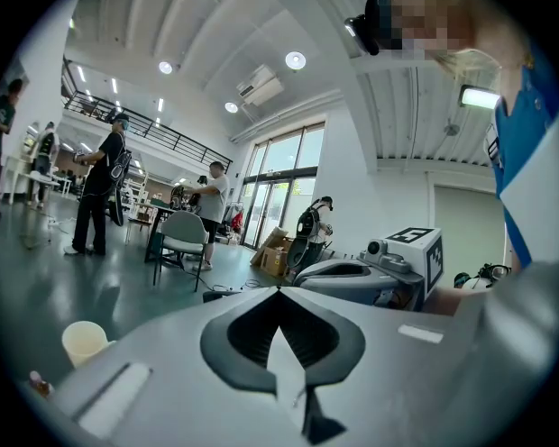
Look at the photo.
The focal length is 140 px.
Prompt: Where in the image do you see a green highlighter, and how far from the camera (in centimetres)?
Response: I can't see the green highlighter here.

Prompt: At which pixel can you see a grey chair, and how far away, in centimetres?
Response: [180, 236], 108 cm

